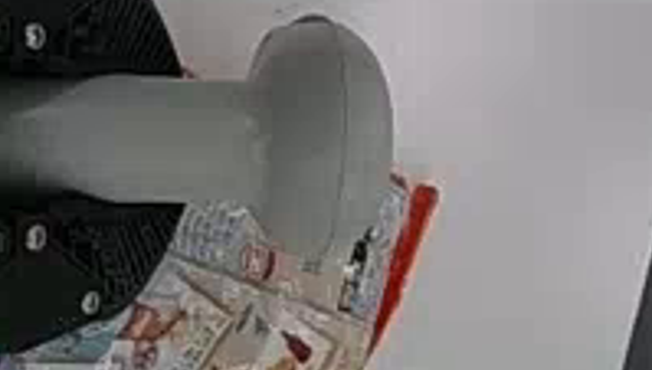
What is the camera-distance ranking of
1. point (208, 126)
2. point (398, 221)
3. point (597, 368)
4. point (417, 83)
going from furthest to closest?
point (597, 368) > point (417, 83) > point (398, 221) > point (208, 126)

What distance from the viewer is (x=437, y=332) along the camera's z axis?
409 mm

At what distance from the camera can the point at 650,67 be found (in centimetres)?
53.2

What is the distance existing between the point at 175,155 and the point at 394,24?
0.21 metres

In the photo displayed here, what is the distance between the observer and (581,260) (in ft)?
1.61

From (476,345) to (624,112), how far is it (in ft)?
0.71

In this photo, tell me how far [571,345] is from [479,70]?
21.2 cm

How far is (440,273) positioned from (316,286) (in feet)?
0.45

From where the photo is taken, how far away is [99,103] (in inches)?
7.66

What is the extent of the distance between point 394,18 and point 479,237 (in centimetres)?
14.4

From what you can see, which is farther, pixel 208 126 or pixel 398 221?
pixel 398 221

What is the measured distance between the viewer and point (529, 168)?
44.8 cm

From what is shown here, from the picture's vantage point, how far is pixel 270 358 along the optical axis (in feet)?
0.90

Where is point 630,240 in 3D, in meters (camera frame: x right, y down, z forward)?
(0.234, 0.043, 0.529)

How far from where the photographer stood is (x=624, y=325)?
1.740 feet

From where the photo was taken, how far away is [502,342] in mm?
445

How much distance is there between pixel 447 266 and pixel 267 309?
0.537 ft

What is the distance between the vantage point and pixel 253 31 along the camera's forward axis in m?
0.32

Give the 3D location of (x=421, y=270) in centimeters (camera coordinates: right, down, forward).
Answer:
(5.3, 4.7, 39.6)

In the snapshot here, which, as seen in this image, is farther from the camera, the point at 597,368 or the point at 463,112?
the point at 597,368

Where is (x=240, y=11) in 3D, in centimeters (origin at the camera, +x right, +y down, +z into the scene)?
(-3.7, -7.7, 31.6)

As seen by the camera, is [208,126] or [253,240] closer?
[208,126]

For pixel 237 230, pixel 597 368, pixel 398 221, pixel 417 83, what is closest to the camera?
pixel 237 230
